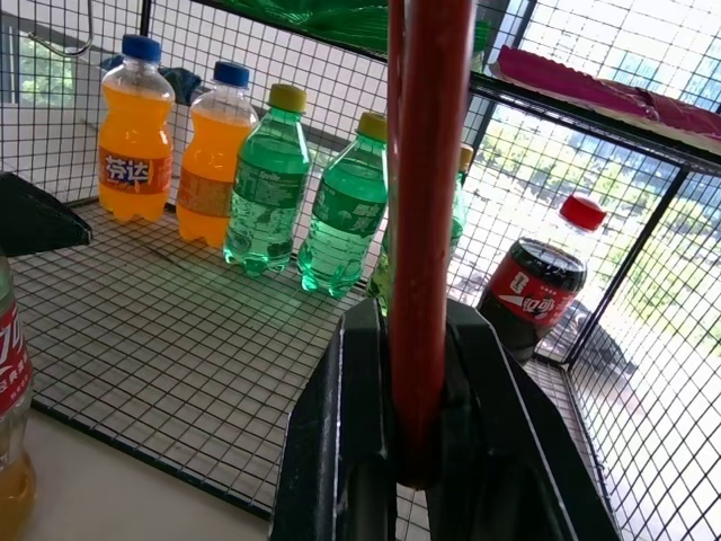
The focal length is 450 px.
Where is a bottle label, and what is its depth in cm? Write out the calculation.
Pixel: (126, 174)
Opposite edges: (131, 192), (135, 158)
Span in the image = √((135 − 131)² + (192 − 158)²) = 34 px
Real span ≈ 3.1 cm
Depth = focal length × real span / span in the image = 450 × 3.1 / 34 = 41.0 cm
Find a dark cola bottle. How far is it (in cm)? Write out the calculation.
Pixel: (539, 276)
Opposite edges: (511, 249), (575, 294)
Span in the image = √((575 − 511)² + (294 − 249)²) = 78 px
Real span ≈ 5.7 cm
Depth = focal length × real span / span in the image = 450 × 5.7 / 78 = 32.9 cm
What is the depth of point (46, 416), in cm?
22.3
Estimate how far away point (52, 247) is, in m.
0.154
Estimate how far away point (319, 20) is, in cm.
17.9
